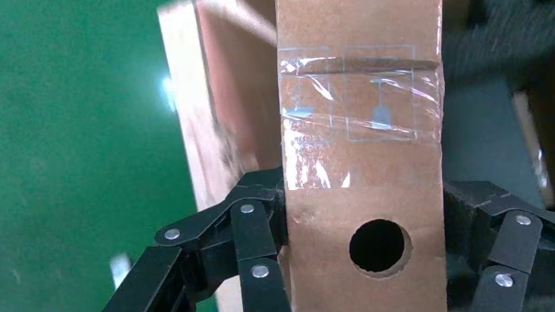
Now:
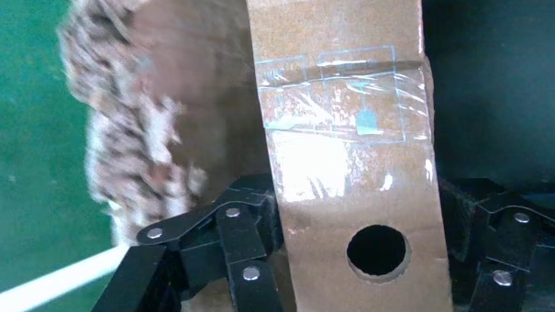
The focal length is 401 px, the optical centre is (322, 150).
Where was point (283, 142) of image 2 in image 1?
moved
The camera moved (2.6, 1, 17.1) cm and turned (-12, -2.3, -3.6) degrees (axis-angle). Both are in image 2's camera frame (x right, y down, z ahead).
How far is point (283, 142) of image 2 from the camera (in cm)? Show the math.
Same point in image 1: it moved, so can't triangulate
Depth ≈ 13.1 cm
